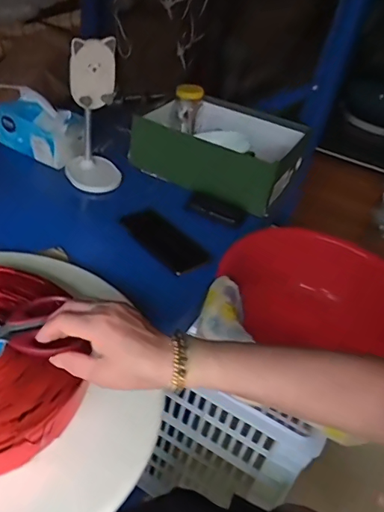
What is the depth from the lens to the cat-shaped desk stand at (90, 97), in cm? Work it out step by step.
Edge pixels: (88, 38), (94, 194)
Actual span across the line of sight ≈ 27.8 cm
Span in the image = √((94 − 88)² + (194 − 38)²) = 156 px
Focal length ≈ 460 px
Depth = focal length × actual span / span in the image = 460 × 27.8 / 156 = 82.0 cm
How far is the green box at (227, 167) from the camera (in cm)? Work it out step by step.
Edge pixels: (132, 119), (294, 173)
Actual span across the line of sight ≈ 34.8 cm
Span in the image = √((294 − 132)² + (173 − 119)²) = 171 px
Depth = focal length × actual span / span in the image = 460 × 34.8 / 171 = 93.6 cm
